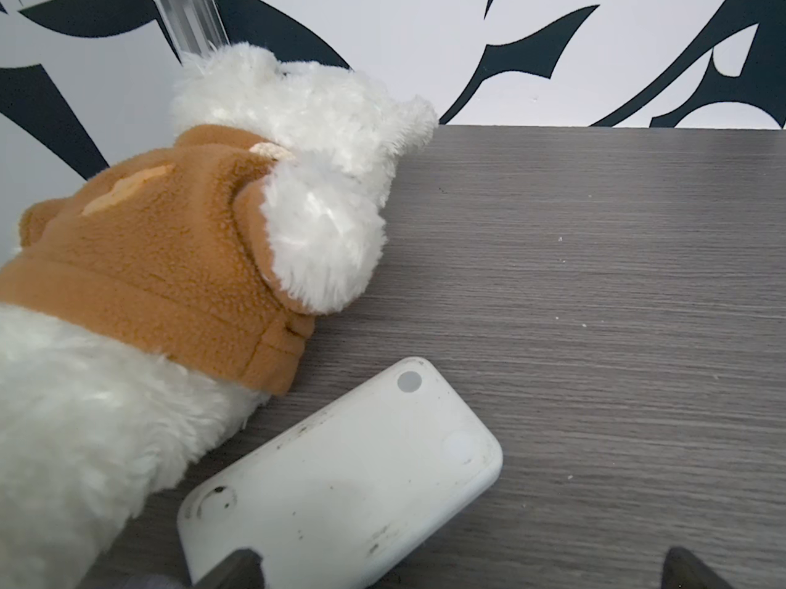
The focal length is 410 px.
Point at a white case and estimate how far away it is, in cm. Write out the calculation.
Location: (339, 495)
Opposite edges: (275, 439), (384, 573)
Apparent span = √((384 − 275)² + (573 − 439)²) = 173 px
Physical span ≈ 6.3 cm
Depth = focal length × physical span ÷ apparent span = 410 × 6.3 ÷ 173 = 14.9 cm
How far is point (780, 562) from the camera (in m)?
0.149
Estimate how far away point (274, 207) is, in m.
0.123
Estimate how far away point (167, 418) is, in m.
0.127
